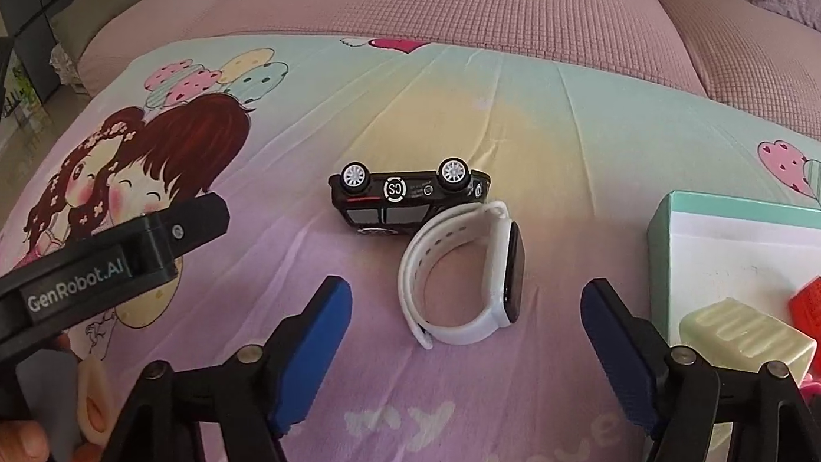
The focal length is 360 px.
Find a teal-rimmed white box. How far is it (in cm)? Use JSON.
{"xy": [751, 206], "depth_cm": 13.7}
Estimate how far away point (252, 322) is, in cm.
14.1
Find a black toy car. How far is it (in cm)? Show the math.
Position in the image: (410, 192)
Edges: (332, 200), (487, 193)
Apparent size = √((487 - 332)² + (200 - 193)²) = 155 px
Physical size ≈ 6.9 cm
Distance = focal length × physical size / apparent size = 360 × 6.9 / 155 = 16.0 cm
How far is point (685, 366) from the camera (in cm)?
6.6
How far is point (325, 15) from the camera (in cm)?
37.1
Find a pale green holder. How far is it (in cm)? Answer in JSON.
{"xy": [745, 336], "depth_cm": 8.6}
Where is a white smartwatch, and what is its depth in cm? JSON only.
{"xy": [509, 268], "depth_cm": 13.0}
